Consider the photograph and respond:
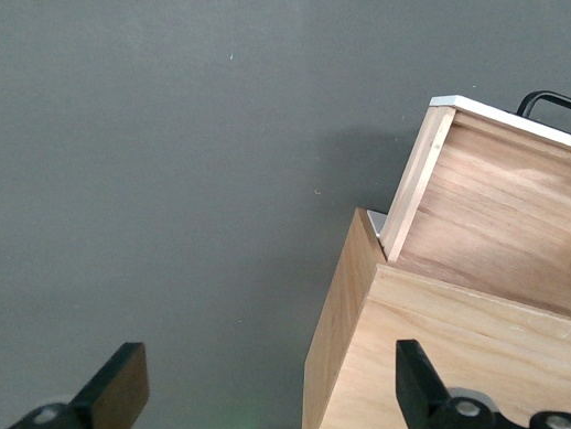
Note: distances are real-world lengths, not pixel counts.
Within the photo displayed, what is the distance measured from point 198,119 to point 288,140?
0.393 ft

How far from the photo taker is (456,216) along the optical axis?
447mm

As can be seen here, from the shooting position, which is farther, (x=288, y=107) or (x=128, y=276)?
(x=128, y=276)

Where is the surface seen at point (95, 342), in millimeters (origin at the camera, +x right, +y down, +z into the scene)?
(-291, 196, 665)

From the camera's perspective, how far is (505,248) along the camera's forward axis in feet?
1.482

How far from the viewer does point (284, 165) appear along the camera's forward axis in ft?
1.866

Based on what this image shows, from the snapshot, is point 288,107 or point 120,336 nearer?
point 288,107

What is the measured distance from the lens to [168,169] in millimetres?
582

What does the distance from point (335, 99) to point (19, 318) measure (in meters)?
0.574

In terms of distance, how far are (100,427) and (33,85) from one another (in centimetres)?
57.2

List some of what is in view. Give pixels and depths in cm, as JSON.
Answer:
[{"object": "cabinet", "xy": [474, 381], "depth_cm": 39.7}]

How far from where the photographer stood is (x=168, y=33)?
1.753 ft

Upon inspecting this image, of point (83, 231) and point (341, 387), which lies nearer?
point (341, 387)

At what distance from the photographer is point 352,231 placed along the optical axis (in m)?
0.561

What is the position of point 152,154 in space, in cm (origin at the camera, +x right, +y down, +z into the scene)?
(-17.8, -8.0, 57.8)

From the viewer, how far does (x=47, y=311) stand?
2.154 ft

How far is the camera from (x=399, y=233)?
0.403 meters

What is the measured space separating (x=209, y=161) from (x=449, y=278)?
0.333 meters
